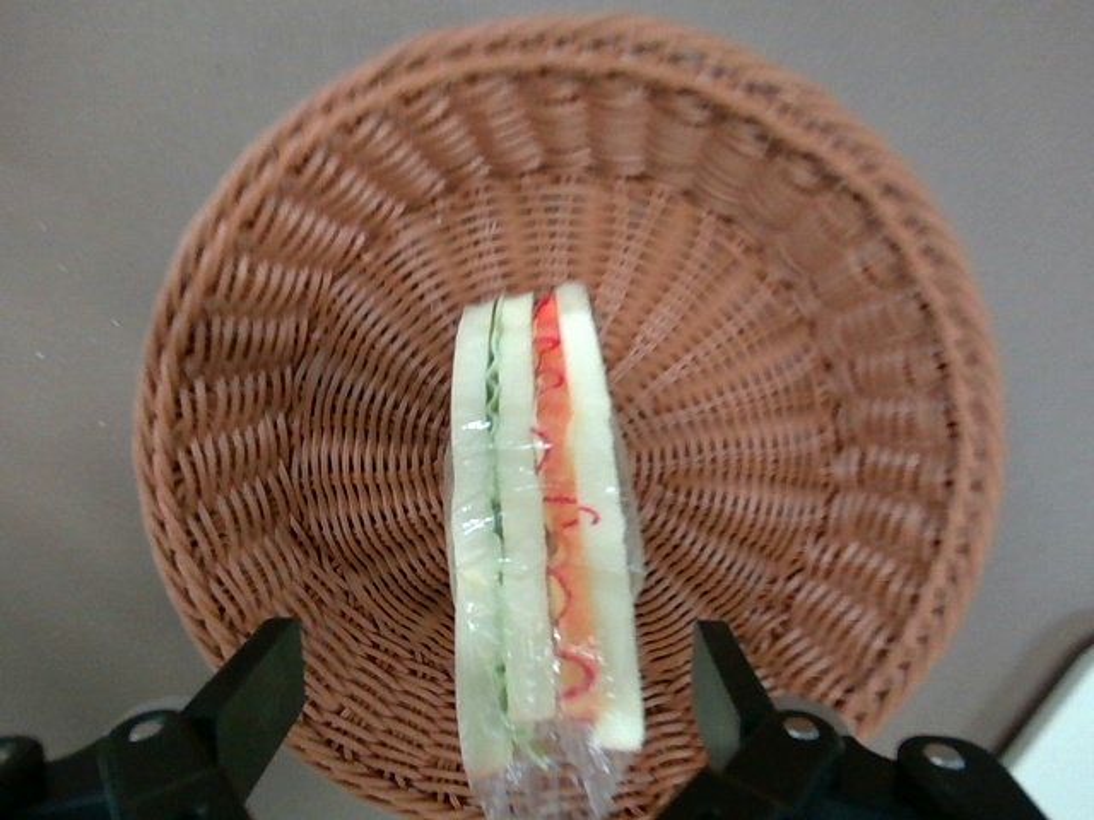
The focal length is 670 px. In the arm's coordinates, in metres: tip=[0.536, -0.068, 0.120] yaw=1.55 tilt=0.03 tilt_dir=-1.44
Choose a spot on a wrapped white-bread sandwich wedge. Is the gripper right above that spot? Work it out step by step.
Wrapped white-bread sandwich wedge: pixel (544, 566)
Where the gripper would land: (505, 614)
Error right in the picture ≈ 0.010 m
Error up in the picture ≈ 0.010 m
Picture right, in the arm's axes = (cos(yaw), sin(yaw)) = (cos(1.55), sin(1.55)) = (0.021, 1.000)
Picture up, in the arm's axes = (-sin(yaw), cos(yaw)) = (-1.000, 0.021)
Move = error right × picture right + error up × picture up = 0.010 × (0.021, 1.000) + 0.010 × (-1.000, 0.021) = (-0.010, 0.010) m
Target = tip + move = (0.536, -0.068) + (-0.010, 0.010) = (0.526, -0.058) m
Distance to move = √((-0.010)² + 0.010²) = 0.014 m
Lined up (within 0.02 m)? 0.014 < 0.02, so yes
